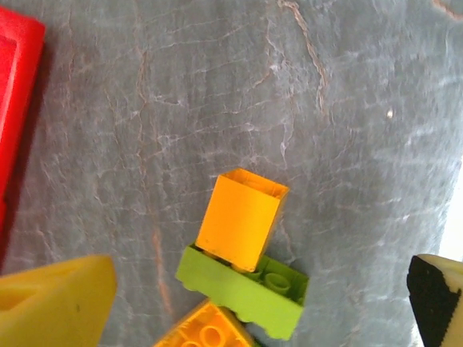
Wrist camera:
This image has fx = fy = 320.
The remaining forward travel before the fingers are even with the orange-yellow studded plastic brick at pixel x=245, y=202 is 2.1 inches.
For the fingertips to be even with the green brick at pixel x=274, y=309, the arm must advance 1.3 inches.
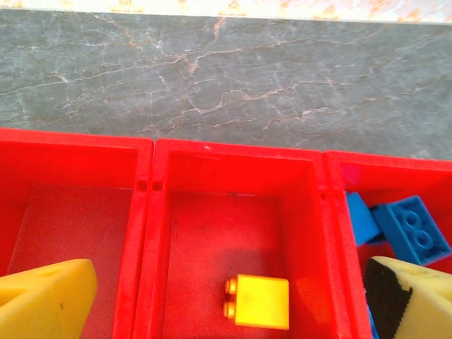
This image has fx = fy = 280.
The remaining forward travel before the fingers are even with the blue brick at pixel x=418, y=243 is 3.7 inches.
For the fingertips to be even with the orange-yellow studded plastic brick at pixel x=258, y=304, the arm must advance 2.6 inches.
